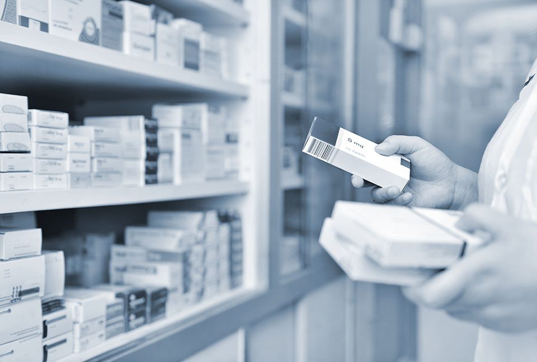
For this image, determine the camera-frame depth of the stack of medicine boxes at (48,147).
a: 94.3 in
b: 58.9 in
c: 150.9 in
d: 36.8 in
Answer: d
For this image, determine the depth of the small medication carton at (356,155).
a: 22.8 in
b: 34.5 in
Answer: b
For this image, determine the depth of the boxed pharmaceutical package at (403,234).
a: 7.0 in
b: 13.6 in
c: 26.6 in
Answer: c
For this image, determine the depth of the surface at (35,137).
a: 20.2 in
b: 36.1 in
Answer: b
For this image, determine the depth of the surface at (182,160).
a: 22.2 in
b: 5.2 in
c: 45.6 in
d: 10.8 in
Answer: c
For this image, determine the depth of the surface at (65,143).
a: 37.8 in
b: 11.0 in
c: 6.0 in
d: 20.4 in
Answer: a
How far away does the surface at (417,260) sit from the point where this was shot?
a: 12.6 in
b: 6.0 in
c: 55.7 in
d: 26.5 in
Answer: d
